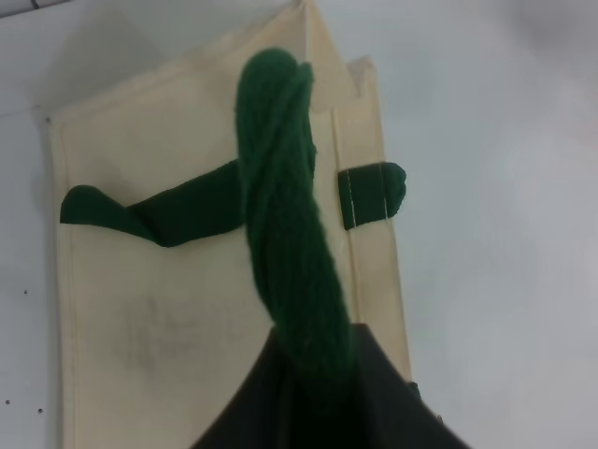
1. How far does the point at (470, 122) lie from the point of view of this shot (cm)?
Approximately 42.9 centimeters.
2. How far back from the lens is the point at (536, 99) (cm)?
Approximately 44.0 centimeters.
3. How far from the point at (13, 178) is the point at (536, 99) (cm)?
Approximately 39.3 centimeters.
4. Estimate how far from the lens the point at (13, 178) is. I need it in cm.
Approximately 40.8 centimeters.
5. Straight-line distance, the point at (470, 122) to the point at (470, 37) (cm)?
Approximately 7.1 centimeters.
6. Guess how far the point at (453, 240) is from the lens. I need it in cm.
Approximately 40.2 centimeters.
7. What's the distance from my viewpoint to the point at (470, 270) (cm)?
Approximately 39.9 centimeters.
